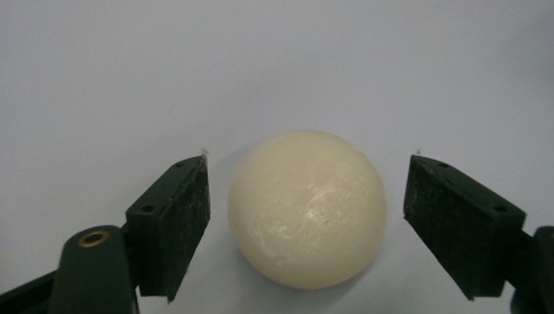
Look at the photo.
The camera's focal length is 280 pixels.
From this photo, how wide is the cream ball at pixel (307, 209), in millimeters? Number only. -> 62
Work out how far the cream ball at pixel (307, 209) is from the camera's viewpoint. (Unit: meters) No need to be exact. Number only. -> 0.10
